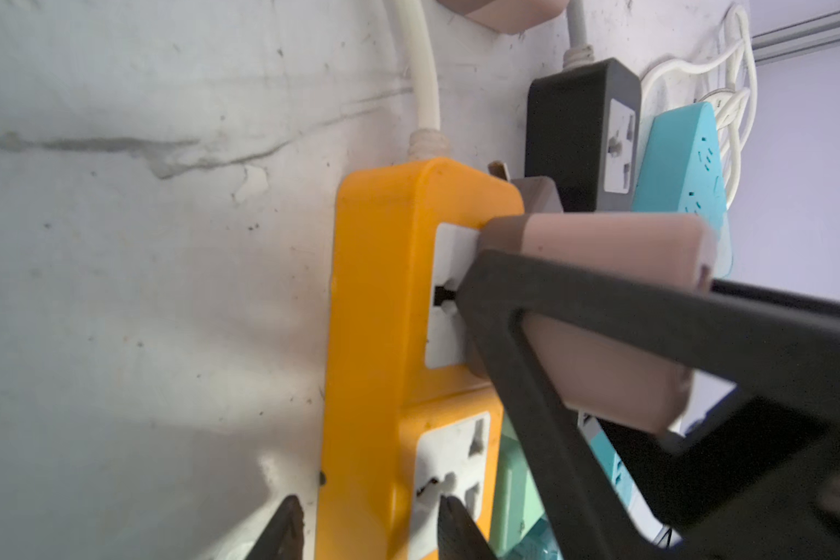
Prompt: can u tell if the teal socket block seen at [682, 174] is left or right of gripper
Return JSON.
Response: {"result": "right"}

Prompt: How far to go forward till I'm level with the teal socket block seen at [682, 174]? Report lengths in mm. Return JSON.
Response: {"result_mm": 206}

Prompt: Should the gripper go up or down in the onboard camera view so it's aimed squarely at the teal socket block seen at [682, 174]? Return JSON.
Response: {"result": "up"}

